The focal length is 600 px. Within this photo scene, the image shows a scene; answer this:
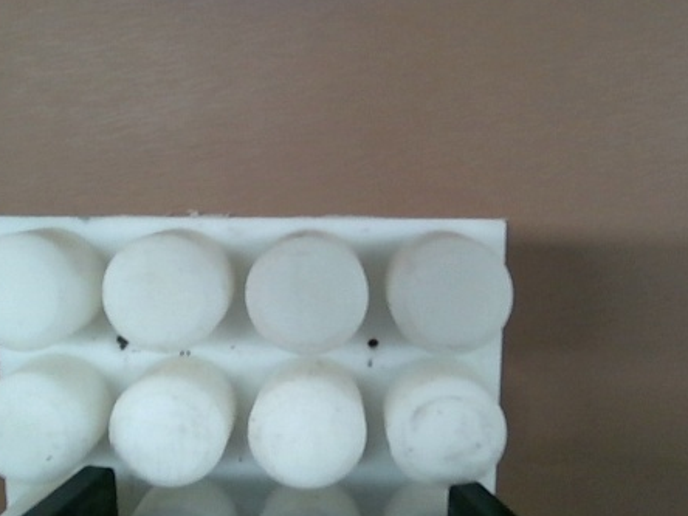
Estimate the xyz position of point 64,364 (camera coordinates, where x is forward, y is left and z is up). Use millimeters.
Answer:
(139, 66, -25)

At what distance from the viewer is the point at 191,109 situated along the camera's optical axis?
0.150 m

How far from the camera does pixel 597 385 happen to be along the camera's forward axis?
16.0cm

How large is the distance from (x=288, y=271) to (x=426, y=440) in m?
0.048

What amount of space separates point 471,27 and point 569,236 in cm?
5.8

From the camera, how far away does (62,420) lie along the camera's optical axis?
0.431 ft

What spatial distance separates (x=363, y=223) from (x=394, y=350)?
31mm

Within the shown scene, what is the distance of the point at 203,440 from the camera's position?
0.431ft

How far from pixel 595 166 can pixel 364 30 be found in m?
0.068

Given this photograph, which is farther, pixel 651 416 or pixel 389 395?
pixel 651 416

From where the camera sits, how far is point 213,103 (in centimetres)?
15.0

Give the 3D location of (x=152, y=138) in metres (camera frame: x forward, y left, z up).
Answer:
(0.150, 0.049, 0.030)

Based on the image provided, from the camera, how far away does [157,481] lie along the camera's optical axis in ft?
0.436

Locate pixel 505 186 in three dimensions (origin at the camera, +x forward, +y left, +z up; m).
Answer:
(0.153, -0.041, 0.018)

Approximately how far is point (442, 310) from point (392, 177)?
4.1 centimetres

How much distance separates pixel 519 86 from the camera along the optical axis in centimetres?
15.0

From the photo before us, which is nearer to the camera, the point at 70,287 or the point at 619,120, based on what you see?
the point at 70,287

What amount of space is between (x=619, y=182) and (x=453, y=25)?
5.8 cm

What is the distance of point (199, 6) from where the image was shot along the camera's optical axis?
5.79 inches

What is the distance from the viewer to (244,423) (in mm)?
146
